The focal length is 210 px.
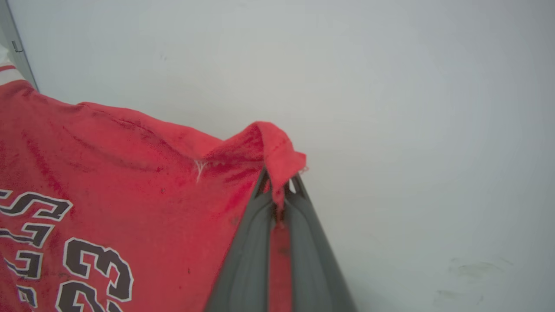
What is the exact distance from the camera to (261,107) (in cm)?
40.7

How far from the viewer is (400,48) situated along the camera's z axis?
11.28 inches

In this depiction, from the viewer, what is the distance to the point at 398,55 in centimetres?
29.1

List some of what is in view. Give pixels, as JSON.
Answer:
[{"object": "grey vertical strip", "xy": [17, 43]}]

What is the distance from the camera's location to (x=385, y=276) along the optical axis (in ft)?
1.549

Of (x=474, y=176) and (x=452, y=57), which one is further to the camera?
(x=474, y=176)

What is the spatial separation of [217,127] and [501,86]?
0.469 metres

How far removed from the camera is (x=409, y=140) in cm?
33.2

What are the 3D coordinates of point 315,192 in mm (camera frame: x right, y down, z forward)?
(83, 84, 444)

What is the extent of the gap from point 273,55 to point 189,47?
0.180 meters

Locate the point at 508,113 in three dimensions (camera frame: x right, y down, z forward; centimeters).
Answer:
(31.2, -5.2, 26.9)

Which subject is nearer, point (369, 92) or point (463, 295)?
point (369, 92)

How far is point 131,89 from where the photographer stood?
1.717 ft

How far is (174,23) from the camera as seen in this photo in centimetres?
40.3

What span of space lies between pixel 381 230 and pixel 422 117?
9.35 inches

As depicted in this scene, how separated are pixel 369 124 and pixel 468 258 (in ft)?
1.062

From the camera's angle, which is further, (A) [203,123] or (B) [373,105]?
(A) [203,123]

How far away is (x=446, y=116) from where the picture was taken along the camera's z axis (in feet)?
0.982
